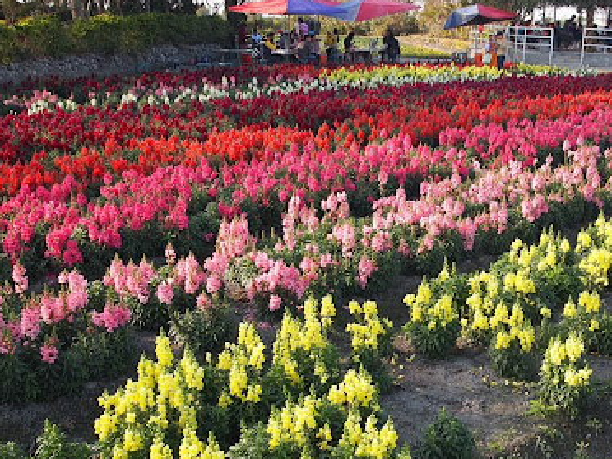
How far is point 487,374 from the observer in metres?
6.80

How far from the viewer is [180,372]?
5838 millimetres

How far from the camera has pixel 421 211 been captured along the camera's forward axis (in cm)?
942

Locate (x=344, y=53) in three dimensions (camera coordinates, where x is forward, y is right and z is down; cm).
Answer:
(3403, 167, -741)

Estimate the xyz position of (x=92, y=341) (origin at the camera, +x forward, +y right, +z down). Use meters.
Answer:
(6.71, -1.72, 0.92)

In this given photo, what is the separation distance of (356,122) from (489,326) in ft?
27.5

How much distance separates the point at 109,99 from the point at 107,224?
9.95 m

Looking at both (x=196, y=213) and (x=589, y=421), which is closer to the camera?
(x=589, y=421)

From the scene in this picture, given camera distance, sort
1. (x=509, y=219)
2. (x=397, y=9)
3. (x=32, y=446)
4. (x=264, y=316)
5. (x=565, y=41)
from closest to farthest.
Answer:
(x=32, y=446) < (x=264, y=316) < (x=509, y=219) < (x=397, y=9) < (x=565, y=41)

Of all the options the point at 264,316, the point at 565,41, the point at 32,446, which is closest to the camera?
the point at 32,446

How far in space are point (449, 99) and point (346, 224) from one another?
1049 centimetres

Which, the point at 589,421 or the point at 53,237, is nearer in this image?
the point at 589,421

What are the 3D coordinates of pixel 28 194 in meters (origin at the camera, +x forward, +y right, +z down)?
(10.01, -3.29, -0.40)

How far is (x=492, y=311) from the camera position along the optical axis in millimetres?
7229

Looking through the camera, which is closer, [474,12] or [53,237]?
[53,237]

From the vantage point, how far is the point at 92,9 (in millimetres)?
37929

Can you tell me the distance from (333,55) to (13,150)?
2253 centimetres

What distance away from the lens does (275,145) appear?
12868 mm

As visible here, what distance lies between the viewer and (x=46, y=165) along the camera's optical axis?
11918mm

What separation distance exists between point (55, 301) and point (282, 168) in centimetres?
512

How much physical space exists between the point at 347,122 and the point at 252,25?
110 ft

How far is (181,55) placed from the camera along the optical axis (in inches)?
1253

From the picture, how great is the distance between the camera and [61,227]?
356 inches
